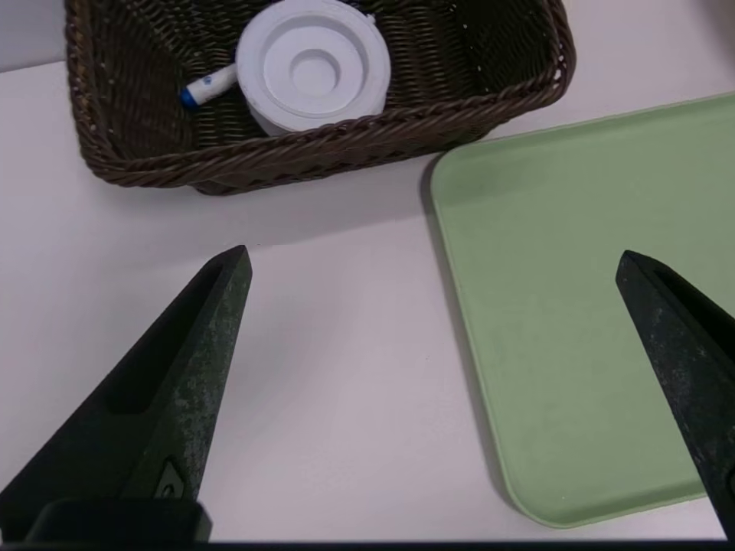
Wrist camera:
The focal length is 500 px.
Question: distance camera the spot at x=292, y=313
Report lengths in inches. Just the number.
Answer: 14.0

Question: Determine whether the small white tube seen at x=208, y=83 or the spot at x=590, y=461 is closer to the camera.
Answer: spot at x=590, y=461

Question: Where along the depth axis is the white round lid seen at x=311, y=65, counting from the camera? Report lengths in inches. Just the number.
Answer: 14.3

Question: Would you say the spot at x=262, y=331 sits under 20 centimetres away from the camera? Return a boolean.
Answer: False

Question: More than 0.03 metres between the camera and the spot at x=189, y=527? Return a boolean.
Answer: True

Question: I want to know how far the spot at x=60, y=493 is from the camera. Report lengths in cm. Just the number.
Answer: 6.3

